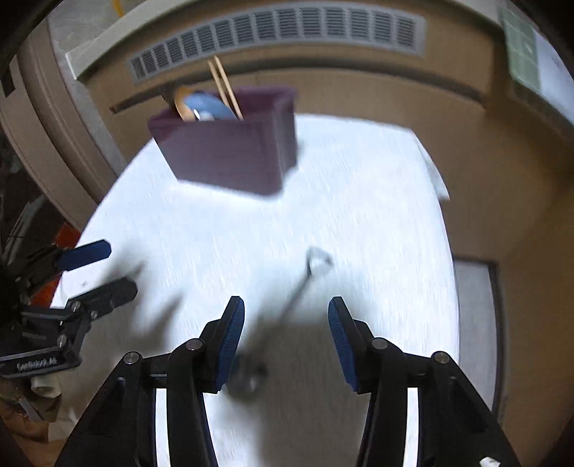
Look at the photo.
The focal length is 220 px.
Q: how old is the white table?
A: Can't tell the table's age from a photo.
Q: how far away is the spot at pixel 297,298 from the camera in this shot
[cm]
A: 18.3cm
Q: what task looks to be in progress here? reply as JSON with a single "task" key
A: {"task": "picking up a utensil from the table"}
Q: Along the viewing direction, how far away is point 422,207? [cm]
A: 22.0cm
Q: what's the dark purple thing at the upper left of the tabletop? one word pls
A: bin
